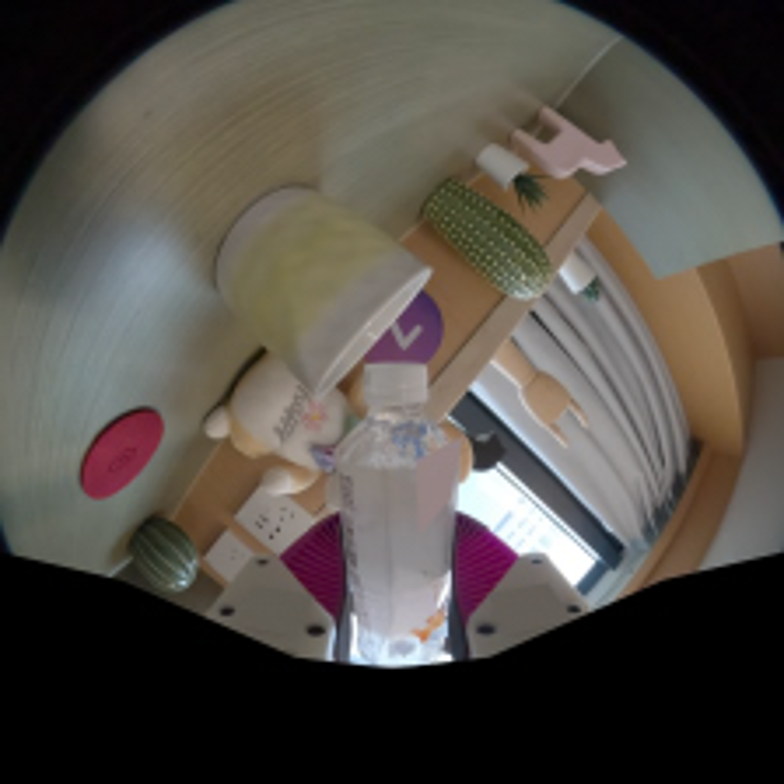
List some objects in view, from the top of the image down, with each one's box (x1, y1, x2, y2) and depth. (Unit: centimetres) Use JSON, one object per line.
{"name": "green corn cob", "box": [424, 178, 553, 301], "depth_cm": 31.4}
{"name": "pale yellow lamp shade", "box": [217, 186, 430, 396], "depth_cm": 11.6}
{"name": "purple round coaster", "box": [364, 290, 444, 364], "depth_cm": 38.7}
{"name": "wooden hand model", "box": [494, 340, 588, 448], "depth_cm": 50.7}
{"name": "white plush toy", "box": [203, 354, 354, 494], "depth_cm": 26.2}
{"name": "white power strip", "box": [234, 486, 315, 556], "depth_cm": 36.6}

